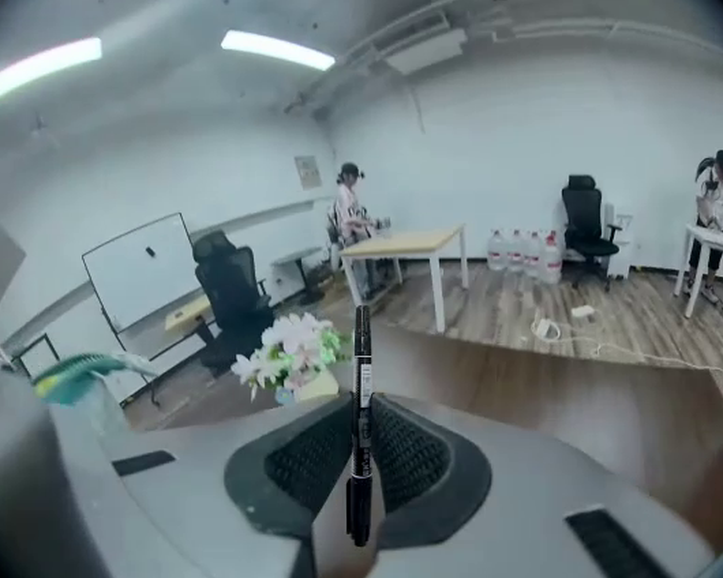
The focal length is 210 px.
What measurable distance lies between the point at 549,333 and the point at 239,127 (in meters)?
4.297

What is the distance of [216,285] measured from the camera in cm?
142.5

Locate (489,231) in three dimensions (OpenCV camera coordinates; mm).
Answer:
(1782, -824, 2562)

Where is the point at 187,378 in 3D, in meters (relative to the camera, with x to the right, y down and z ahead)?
(-2.064, 1.040, 1.896)

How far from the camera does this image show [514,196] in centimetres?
215.5

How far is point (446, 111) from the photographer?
216.9cm

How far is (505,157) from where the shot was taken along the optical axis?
2.021 meters

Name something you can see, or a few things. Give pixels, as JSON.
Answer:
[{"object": "pouch", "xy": [78, 374]}, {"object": "pen", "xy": [362, 389]}]

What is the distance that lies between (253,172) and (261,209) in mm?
562

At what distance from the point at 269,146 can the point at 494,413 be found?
12.428 ft

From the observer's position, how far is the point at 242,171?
2.464 m

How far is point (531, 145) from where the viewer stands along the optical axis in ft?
5.737

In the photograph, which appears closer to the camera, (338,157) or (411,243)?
(411,243)

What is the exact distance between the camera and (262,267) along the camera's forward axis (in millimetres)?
2899

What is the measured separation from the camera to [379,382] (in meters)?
0.432

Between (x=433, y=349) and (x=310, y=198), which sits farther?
(x=310, y=198)

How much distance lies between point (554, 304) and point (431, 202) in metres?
2.169

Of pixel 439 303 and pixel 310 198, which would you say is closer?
pixel 439 303
